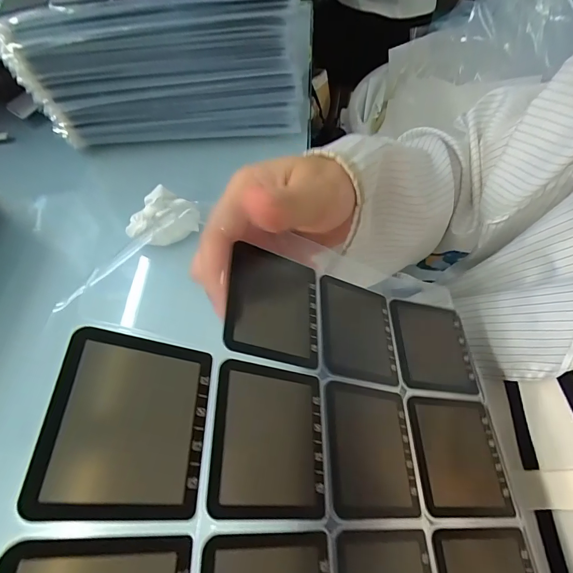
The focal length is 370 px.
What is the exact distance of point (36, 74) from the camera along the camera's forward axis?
37.6 cm

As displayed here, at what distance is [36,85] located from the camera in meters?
0.384

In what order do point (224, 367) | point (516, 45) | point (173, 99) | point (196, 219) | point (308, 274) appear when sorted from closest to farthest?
point (224, 367)
point (308, 274)
point (196, 219)
point (173, 99)
point (516, 45)

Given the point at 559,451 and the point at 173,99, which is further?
the point at 173,99

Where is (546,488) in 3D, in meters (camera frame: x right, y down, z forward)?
(0.152, 0.118, 0.217)

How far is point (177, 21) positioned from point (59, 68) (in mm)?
135

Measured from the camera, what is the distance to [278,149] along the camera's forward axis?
0.462 meters

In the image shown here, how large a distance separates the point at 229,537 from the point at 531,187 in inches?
10.77

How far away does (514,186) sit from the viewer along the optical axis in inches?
10.42

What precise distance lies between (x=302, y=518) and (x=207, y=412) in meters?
0.054

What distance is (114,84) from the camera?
389 millimetres

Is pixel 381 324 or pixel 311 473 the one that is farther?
pixel 381 324

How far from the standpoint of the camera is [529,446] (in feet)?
0.758

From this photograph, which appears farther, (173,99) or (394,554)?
(173,99)

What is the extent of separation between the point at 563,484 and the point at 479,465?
8.3cm

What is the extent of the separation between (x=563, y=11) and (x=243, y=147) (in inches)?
30.73

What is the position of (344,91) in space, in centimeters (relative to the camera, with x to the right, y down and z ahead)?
(17.7, -59.3, 112.6)

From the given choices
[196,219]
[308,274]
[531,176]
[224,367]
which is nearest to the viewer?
[224,367]

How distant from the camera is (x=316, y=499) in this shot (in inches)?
5.70

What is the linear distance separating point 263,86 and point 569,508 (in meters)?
0.427

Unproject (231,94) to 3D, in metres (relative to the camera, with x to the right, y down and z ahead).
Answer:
(-0.060, -0.208, 0.403)

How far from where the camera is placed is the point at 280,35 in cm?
35.9

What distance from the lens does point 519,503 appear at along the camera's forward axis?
22.4cm
